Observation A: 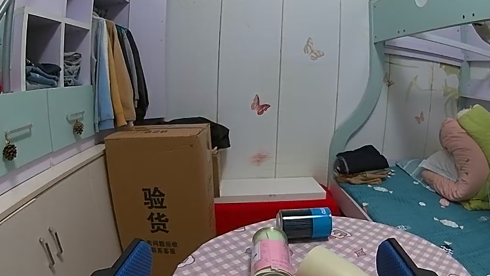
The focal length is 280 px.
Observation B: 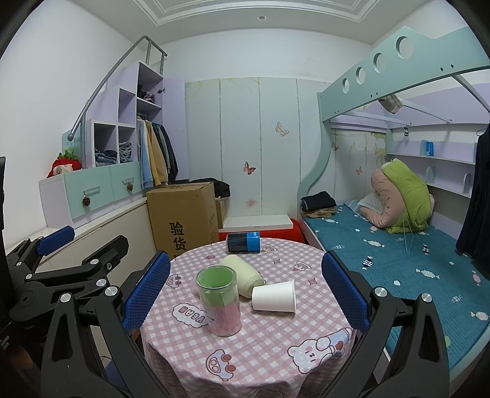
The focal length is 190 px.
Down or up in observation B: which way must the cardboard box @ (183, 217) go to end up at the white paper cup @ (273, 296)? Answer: down
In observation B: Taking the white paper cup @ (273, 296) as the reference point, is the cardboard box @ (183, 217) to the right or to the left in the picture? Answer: left
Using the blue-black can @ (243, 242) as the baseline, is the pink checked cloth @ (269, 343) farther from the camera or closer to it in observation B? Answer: closer
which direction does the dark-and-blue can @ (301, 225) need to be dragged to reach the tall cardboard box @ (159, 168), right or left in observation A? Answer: left
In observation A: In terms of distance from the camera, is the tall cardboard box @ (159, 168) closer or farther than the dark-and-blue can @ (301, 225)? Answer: farther
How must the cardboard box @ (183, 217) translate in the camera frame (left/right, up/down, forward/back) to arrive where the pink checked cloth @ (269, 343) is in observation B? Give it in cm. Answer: 45.5 to the right, 13.6 down and 96.3 back
